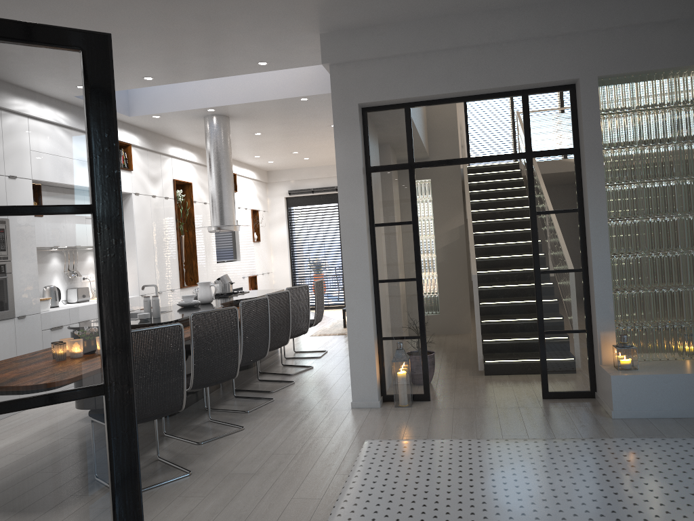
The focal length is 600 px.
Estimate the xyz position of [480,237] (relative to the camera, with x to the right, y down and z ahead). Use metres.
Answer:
(1.90, -0.10, 8.56)

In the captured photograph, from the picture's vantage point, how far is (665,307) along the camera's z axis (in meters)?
4.96

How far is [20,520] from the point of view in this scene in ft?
5.04

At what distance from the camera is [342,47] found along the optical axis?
209 inches

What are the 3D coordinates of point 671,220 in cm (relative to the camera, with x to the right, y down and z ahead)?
(268, -20, 495)

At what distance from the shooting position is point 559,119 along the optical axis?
17.0 ft

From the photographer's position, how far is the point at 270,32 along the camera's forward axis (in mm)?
5243

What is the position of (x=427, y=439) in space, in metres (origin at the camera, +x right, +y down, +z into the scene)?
(0.58, 1.40, 4.31)

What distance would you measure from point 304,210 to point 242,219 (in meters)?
2.25

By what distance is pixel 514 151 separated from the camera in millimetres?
5269

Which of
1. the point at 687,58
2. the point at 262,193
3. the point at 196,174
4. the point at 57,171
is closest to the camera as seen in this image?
the point at 57,171

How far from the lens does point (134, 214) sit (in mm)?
8431

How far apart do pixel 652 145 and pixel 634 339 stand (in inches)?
63.6

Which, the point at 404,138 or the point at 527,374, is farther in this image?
the point at 527,374

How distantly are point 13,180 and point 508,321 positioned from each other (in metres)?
5.97

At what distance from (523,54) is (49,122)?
4329 millimetres

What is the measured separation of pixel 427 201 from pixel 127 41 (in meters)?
5.30

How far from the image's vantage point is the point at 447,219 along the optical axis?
9176 millimetres

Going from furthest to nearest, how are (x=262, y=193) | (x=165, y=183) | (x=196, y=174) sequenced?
(x=262, y=193), (x=196, y=174), (x=165, y=183)

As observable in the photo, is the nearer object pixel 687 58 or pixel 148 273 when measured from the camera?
pixel 687 58

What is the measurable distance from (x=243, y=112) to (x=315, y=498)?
5.79 m

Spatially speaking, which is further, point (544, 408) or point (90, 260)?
point (544, 408)

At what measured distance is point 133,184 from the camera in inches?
333
